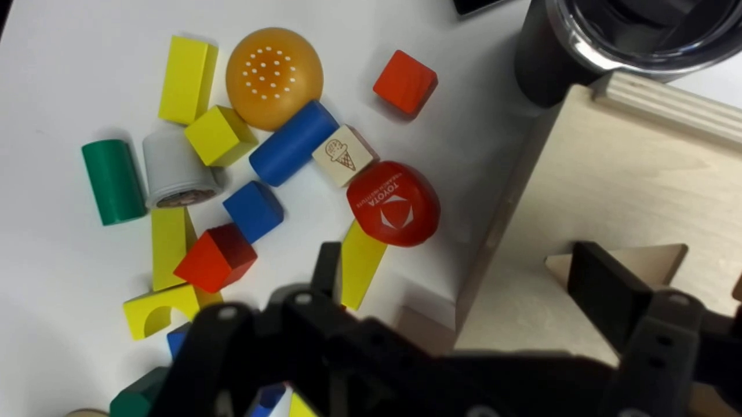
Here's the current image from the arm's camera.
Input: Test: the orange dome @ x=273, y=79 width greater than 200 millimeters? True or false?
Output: False.
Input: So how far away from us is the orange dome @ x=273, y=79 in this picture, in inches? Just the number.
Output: 11.0
